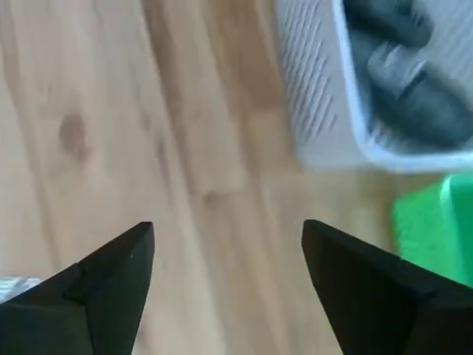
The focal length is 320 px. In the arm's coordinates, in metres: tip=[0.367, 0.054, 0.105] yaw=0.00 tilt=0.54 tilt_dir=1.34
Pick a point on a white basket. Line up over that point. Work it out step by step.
White basket: pixel (469, 48)
Where the gripper would land: (197, 230)
Offset right in the picture ≈ 0.198 m
Offset up in the picture ≈ 0.132 m
Picture right, in the arm's axes = (cos(yaw), sin(yaw)) = (cos(0.00), sin(0.00)) = (1.000, 0.000)
Picture up, in the arm's axes = (-sin(yaw), cos(yaw)) = (0.000, 1.000)
Move = offset right × picture right + offset up × picture up = 0.198 × (1.000, 0.000) + 0.132 × (0.000, 1.000) = (0.198, 0.132) m
New position = tip + move = (0.367, 0.054) + (0.198, 0.132) = (0.565, 0.186) m
Distance to move = √(0.198² + 0.132²) = 0.238 m
Lined up to begin with (within 0.02 m)? 0.238 ≥ 0.02, so no
